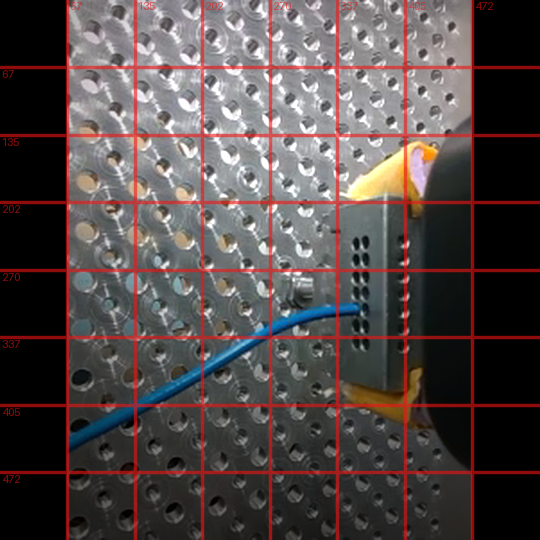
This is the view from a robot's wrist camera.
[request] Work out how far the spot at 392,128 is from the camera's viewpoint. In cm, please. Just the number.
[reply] 29.2
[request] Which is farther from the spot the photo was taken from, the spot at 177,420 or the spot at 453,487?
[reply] spot at 453,487
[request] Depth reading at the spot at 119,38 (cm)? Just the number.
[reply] 23.3
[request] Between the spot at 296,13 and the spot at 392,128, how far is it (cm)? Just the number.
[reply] 7.4
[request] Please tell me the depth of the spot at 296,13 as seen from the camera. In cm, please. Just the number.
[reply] 26.9
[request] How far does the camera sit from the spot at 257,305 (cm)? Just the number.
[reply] 25.5
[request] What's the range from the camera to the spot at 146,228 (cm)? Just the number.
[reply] 23.4
